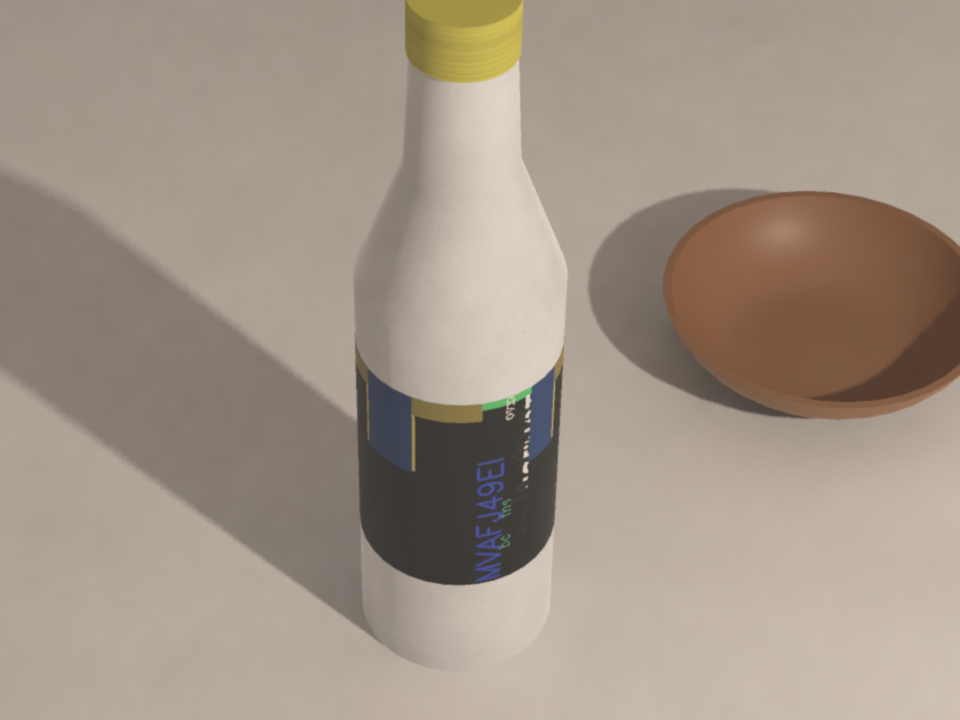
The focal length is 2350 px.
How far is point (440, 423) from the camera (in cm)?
65.6
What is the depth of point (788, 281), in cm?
85.8
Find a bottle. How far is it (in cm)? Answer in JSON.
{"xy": [459, 357], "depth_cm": 63.8}
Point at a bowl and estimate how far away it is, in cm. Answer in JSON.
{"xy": [819, 303], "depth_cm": 85.2}
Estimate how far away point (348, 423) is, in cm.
80.8
